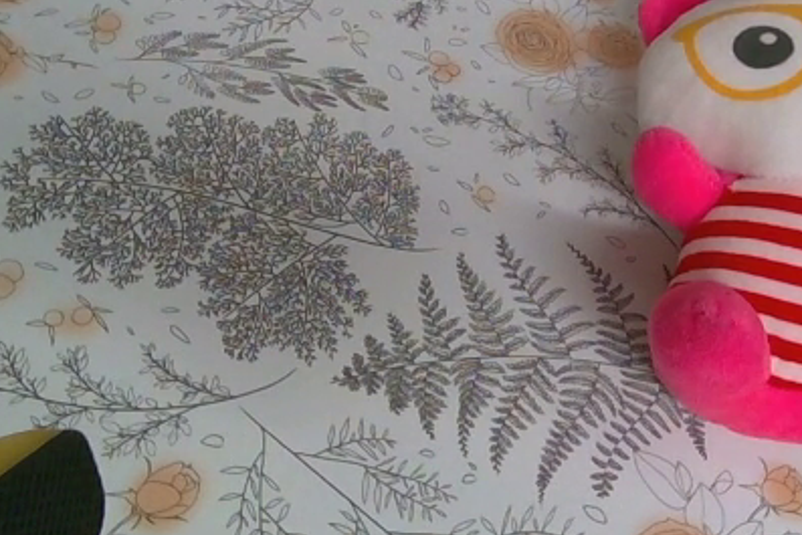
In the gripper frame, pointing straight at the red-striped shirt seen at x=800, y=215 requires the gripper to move down.
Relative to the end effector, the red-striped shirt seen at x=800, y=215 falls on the right.
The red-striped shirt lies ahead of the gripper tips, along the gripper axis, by 0.174 m.
